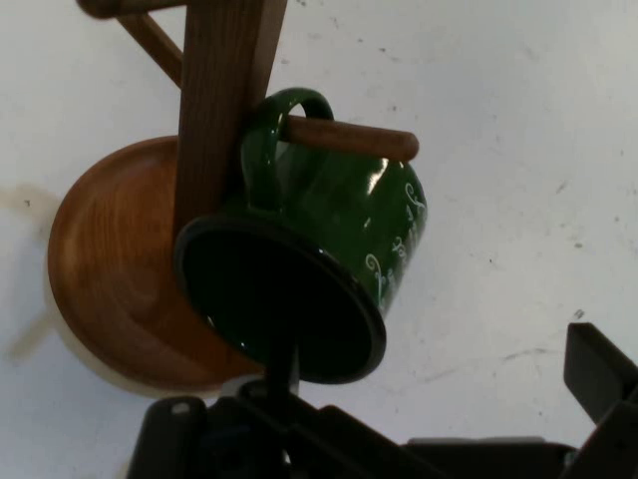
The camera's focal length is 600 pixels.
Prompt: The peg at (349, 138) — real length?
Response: 4.6 centimetres

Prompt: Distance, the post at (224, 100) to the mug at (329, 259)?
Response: 6.3 centimetres

